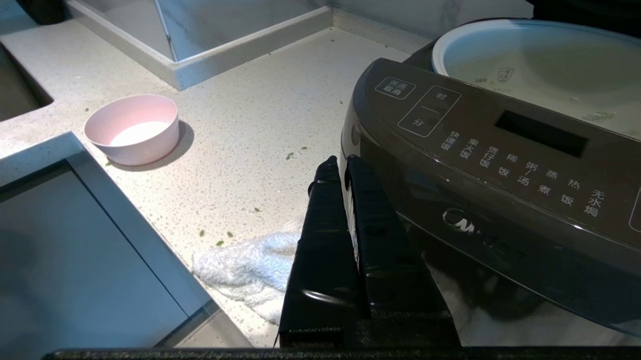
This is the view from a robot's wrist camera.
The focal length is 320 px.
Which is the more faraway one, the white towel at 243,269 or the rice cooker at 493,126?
The white towel is further away.
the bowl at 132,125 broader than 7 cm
Yes.
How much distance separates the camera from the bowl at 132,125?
Around 0.481 m.
